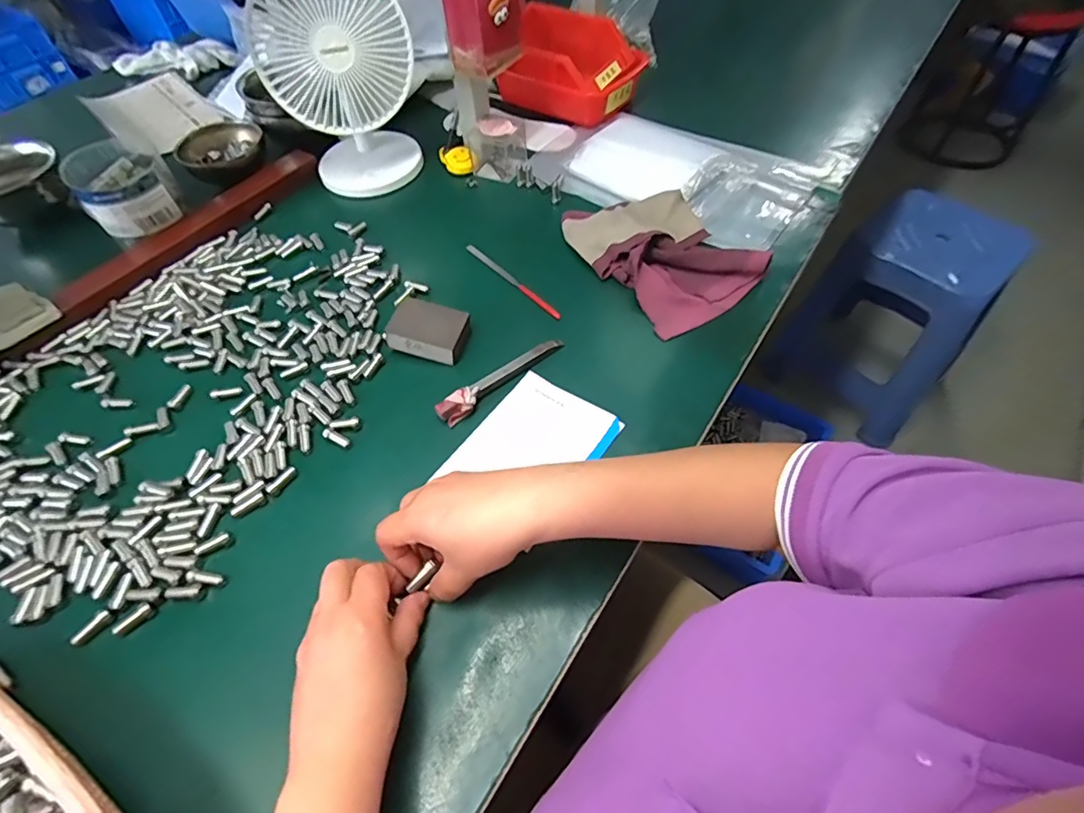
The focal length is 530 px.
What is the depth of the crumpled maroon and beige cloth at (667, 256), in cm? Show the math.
Opposite edges: (572, 210), (692, 330)
Real size ≈ 18.5 cm
Size in the image = sqrt((692 - 572)^2 + (330 - 210)^2) = 170 px
Depth = focal length * real size / size in the image = 530 * 18.5 / 170 = 57.7 cm
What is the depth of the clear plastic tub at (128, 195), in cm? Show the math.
Opposite edges: (94, 142), (157, 232)
Real size ≈ 13.3 cm
Size in the image = sqrt((157 - 94)^2 + (232 - 142)^2) = 110 px
Depth = focal length * real size / size in the image = 530 * 13.3 / 110 = 64.1 cm
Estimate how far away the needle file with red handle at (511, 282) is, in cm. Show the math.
Opposite edges: (467, 245), (560, 318)
Real size ≈ 13.0 cm
Size in the image = sqrt((560 - 467)^2 + (318 - 245)^2) = 118 px
Depth = focal length * real size / size in the image = 530 * 13.0 / 118 = 58.4 cm
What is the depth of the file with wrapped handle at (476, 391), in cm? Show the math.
Opposite edges: (442, 421), (553, 340)
Real size ≈ 12.8 cm
Size in the image = sqrt((553 - 442)^2 + (421 - 340)^2) = 137 px
Depth = focal length * real size / size in the image = 530 * 12.8 / 137 = 49.5 cm
